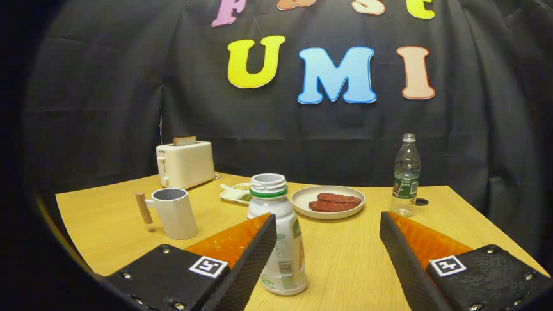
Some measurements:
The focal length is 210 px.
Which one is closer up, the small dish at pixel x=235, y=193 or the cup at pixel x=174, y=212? The cup is closer.
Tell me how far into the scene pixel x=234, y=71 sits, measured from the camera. About 1.041 m from the camera.
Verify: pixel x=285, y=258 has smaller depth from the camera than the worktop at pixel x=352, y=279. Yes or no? yes
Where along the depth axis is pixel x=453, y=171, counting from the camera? Its depth is about 0.701 m.
